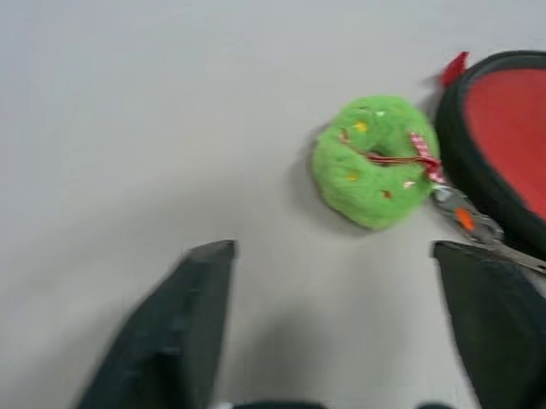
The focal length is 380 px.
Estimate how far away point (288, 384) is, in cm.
11.8
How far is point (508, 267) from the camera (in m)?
0.077
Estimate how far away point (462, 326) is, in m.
0.089
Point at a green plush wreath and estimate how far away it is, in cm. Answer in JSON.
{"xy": [375, 194], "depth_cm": 15.2}
